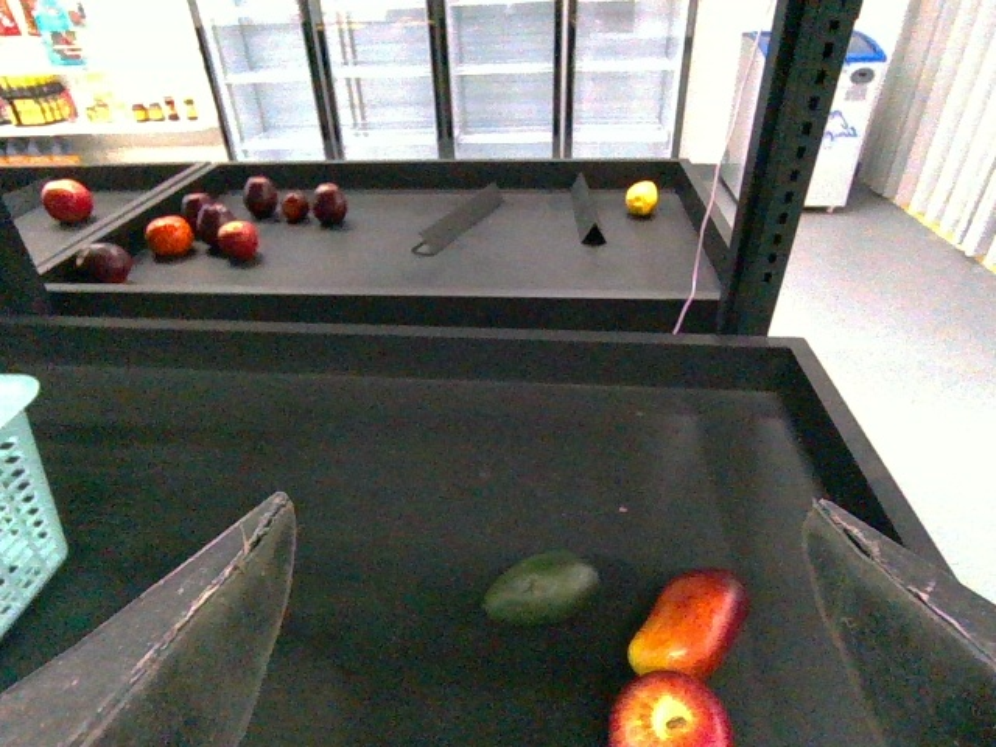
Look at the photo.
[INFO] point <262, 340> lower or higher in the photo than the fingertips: higher
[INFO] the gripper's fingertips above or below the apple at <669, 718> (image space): above
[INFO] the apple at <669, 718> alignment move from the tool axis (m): right 0.102, then down 0.317
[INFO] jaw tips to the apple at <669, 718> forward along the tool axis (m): 0.159
